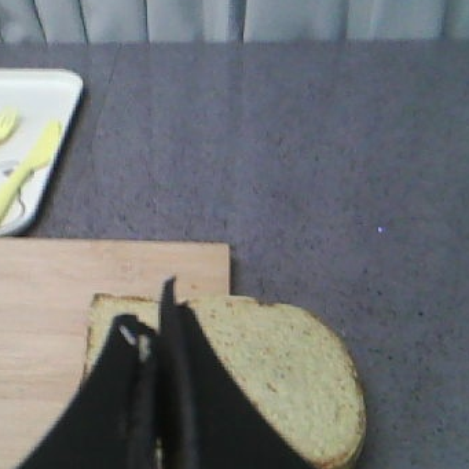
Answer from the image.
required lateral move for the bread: right
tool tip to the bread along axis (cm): 19.8
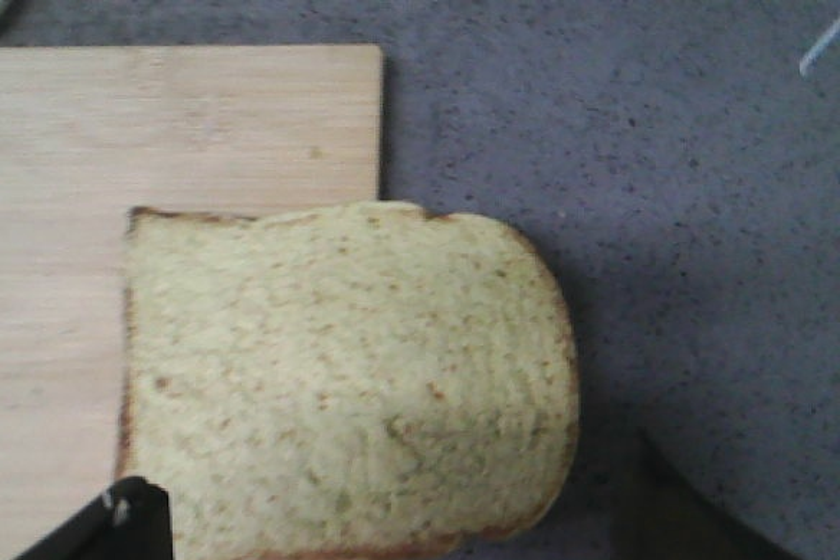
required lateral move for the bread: left
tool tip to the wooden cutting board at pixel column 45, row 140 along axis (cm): 16.5
